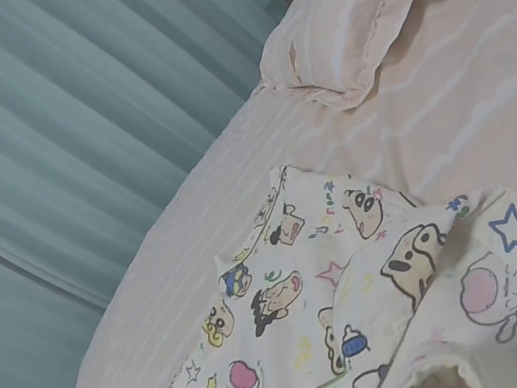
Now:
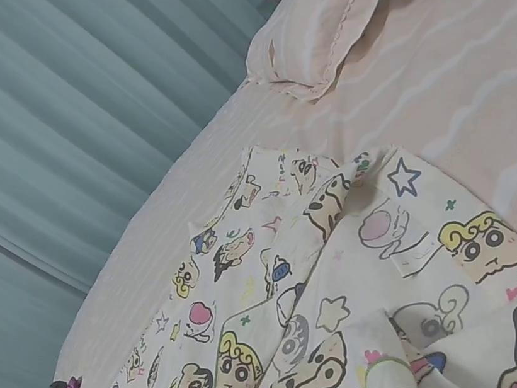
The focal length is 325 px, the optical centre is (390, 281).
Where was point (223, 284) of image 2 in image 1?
[269, 342]
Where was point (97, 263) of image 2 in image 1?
[112, 278]
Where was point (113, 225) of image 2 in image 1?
[127, 238]
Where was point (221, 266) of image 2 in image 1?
[263, 317]
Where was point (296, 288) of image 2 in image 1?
[380, 371]
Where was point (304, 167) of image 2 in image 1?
[363, 201]
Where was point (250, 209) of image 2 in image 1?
[294, 248]
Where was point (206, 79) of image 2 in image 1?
[217, 87]
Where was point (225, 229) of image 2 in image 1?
[261, 268]
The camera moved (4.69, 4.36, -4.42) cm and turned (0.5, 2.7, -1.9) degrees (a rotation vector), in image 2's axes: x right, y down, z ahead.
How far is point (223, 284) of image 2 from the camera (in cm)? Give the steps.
Same point in image 1: (269, 342)
Lens distortion: too large to triangulate
Depth ≈ 27.9 cm
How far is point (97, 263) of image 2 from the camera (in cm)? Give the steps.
Same point in image 1: (112, 278)
Lens distortion: too large to triangulate
Depth ≈ 128.2 cm
